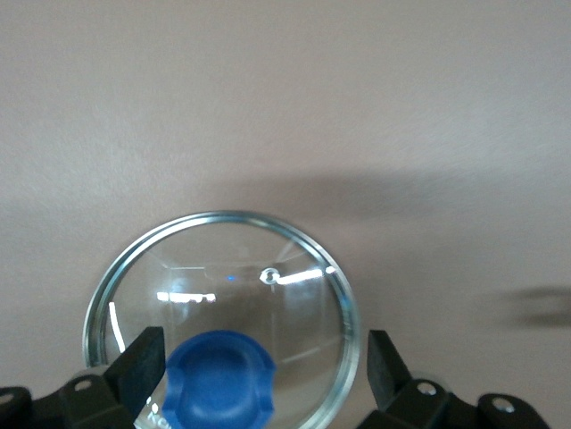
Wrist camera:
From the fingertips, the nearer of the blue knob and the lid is the blue knob.
